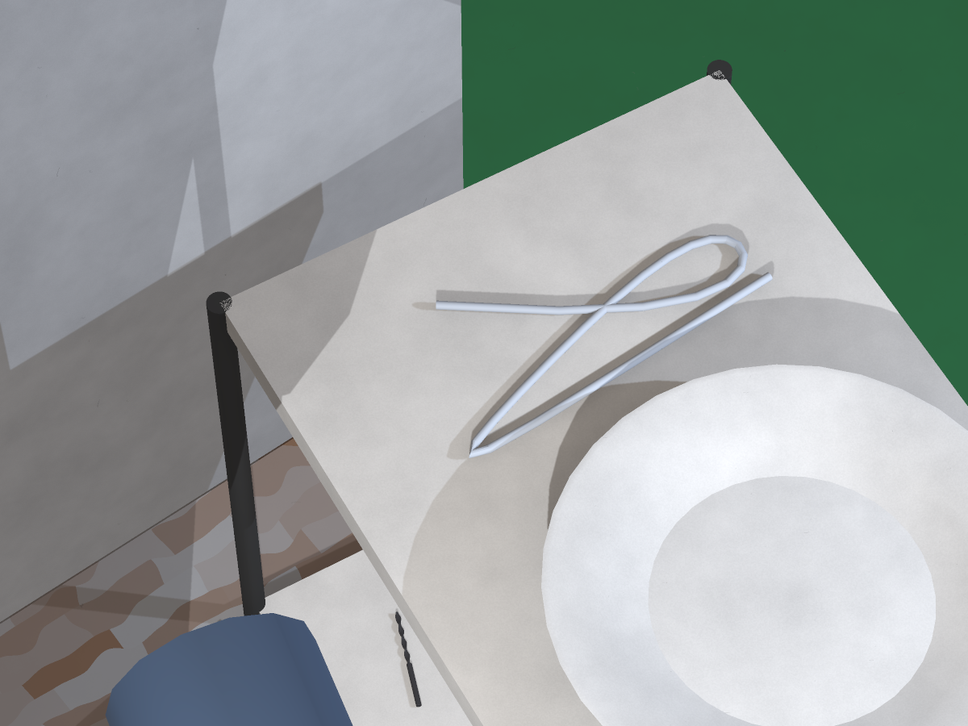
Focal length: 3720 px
Need to know the nearer one: point 298,460 or point 453,687.
point 453,687

Estimate how far from the lens point 963,63 is. (Unit: meters) A rough figure will do.
3.3 m

From the camera's point of view, which is nearer: point 394,677 or point 712,699?
point 712,699

